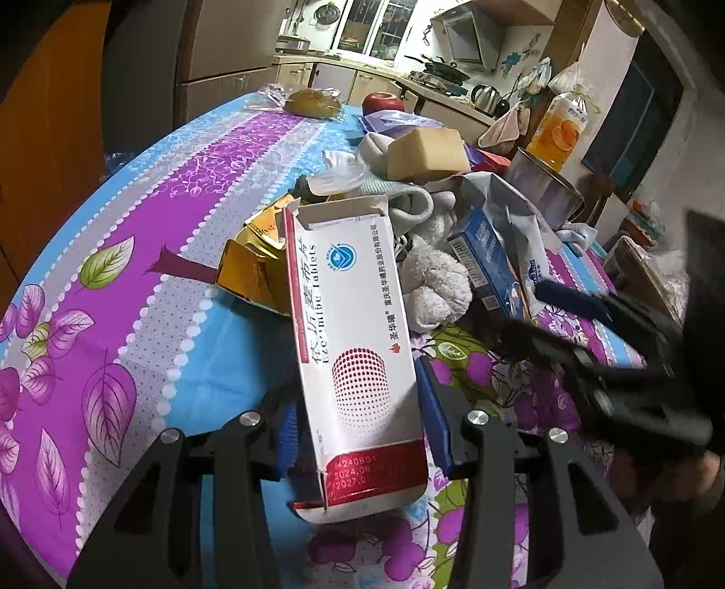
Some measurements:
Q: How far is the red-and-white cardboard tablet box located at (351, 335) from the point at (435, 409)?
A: Roughly 3.9 cm
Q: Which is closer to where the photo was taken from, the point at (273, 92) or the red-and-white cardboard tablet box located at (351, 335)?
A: The red-and-white cardboard tablet box located at (351, 335)
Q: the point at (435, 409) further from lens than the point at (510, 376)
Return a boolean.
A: False
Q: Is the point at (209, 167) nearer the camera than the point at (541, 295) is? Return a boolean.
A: False
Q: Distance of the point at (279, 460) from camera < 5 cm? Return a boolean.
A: False
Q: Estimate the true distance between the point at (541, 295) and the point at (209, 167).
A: Roughly 31.0 cm
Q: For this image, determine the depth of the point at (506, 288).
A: Roughly 16.6 cm
